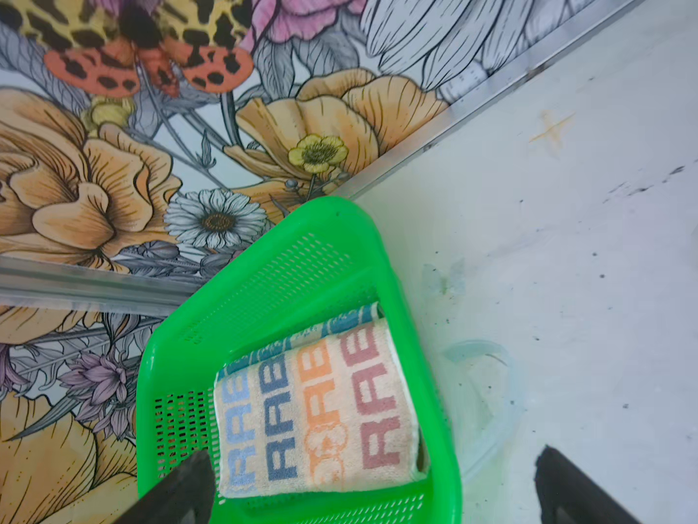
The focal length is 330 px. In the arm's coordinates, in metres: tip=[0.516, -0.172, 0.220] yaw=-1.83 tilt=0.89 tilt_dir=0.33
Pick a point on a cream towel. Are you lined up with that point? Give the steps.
Cream towel: pixel (320, 411)
Spot straight below the gripper: (518, 405)
Gap right in the picture ≈ -0.173 m
Gap up in the picture ≈ -0.010 m
Picture right, in the arm's axes = (cos(yaw), sin(yaw)) = (cos(-1.83), sin(-1.83)) = (-0.256, -0.967)
Picture up, in the arm's axes = (-sin(yaw), cos(yaw)) = (0.967, -0.256)
Move = gap right × picture right + gap up × picture up = -0.173 × (-0.256, -0.967) + (-0.010) × (0.967, -0.256) = (0.035, 0.170) m
Target = tip + move = (0.516, -0.172) + (0.035, 0.170) = (0.551, -0.002) m
Length of the move = √(0.035² + 0.170²) = 0.174 m
Lined up (within 0.02 m)? 0.174 ≥ 0.02, so no
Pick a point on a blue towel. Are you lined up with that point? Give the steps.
Blue towel: pixel (350, 321)
Spot straight below the gripper: (518, 405)
Gap right in the picture ≈ -0.142 m
Gap up in the picture ≈ 0.070 m
Picture right, in the arm's axes = (cos(yaw), sin(yaw)) = (cos(-1.83), sin(-1.83)) = (-0.256, -0.967)
Picture up, in the arm's axes = (-sin(yaw), cos(yaw)) = (0.967, -0.256)
Move = gap right × picture right + gap up × picture up = -0.142 × (-0.256, -0.967) + 0.070 × (0.967, -0.256) = (0.104, 0.119) m
Target = tip + move = (0.516, -0.172) + (0.104, 0.119) = (0.620, -0.053) m
Length of the move = √(0.104² + 0.119²) = 0.158 m
Lined up (within 0.02 m)? 0.158 ≥ 0.02, so no
